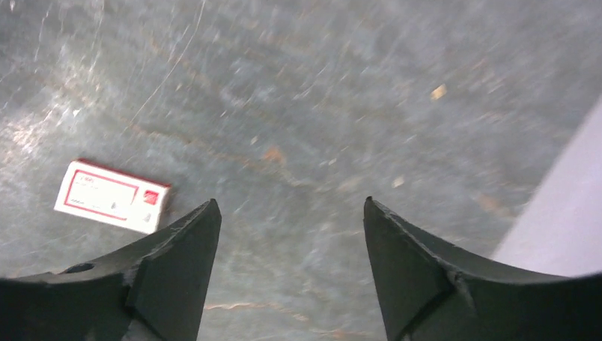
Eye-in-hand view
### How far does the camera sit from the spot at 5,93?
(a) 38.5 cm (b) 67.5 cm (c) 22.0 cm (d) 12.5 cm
(c)

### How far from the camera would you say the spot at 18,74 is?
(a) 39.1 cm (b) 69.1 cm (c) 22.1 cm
(c)

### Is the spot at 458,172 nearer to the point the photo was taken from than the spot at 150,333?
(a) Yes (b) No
(b)

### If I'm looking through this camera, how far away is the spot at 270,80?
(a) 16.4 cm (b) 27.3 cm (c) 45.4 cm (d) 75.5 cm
(b)

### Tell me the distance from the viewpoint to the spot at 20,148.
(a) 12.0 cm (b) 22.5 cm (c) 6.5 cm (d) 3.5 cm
(b)

